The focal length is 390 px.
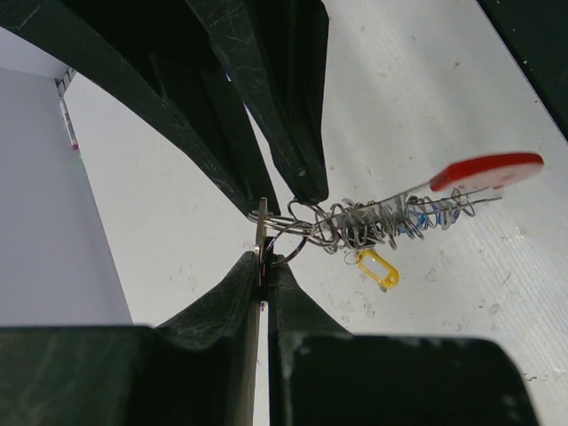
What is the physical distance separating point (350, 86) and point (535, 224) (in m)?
0.220

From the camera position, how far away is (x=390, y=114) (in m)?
0.386

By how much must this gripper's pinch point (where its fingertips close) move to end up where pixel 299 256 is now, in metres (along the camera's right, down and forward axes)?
(0.026, 0.034, 0.317)

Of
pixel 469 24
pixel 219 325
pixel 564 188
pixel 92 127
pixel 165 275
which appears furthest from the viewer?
pixel 92 127

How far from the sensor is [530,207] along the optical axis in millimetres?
318

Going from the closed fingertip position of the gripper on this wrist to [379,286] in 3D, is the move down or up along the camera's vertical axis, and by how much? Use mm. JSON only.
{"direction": "down", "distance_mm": 58}

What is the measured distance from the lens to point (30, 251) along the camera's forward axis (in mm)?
683

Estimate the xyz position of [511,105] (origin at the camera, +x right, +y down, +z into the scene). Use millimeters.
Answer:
(190, -90, 322)

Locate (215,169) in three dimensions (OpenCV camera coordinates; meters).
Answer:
(-0.026, -0.016, 0.143)

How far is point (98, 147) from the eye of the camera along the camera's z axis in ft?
2.479

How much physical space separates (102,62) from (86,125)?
0.752 meters

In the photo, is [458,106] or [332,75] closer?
[458,106]

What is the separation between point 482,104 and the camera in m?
0.335

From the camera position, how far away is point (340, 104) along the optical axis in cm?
42.0

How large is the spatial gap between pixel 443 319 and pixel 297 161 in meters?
0.302

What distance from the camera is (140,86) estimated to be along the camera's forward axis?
0.127 metres

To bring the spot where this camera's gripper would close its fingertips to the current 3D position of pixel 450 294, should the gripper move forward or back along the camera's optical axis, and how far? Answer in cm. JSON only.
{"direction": "forward", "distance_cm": 21.2}

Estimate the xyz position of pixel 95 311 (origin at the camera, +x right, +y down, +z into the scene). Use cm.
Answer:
(-35.9, 18.6, 72.0)

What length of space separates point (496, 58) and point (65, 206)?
0.776m

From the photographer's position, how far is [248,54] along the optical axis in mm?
114

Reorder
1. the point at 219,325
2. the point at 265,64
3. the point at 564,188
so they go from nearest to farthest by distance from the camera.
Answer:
the point at 219,325 → the point at 265,64 → the point at 564,188

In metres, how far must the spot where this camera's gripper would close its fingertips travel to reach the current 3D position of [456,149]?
0.270

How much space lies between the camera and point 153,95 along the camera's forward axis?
129 mm

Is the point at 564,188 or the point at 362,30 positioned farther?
the point at 362,30

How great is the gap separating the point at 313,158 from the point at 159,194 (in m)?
0.547

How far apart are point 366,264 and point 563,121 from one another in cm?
21.1

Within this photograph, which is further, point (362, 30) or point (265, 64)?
point (362, 30)
